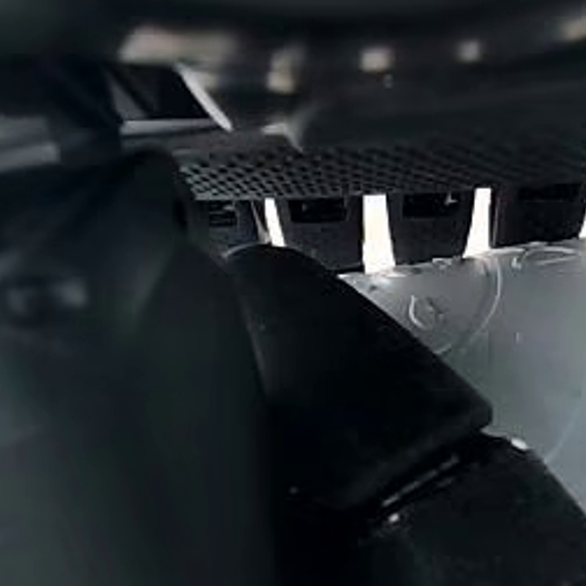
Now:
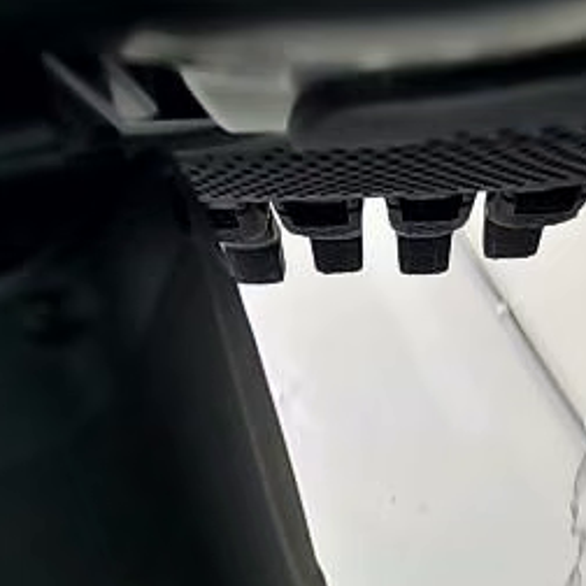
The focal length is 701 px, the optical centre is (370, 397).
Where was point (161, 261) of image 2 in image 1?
on the gripper
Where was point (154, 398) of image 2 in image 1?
on the gripper
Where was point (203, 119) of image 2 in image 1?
on the gripper
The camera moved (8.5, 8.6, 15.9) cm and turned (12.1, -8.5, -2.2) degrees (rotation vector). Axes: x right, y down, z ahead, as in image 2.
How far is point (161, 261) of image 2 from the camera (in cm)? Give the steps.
Match in image 1: it moves with the camera, so can't triangulate
Depth by eye ≈ 5.4 cm
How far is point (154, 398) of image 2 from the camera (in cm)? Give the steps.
Match in image 1: it moves with the camera, so can't triangulate
Depth by eye ≈ 5.2 cm
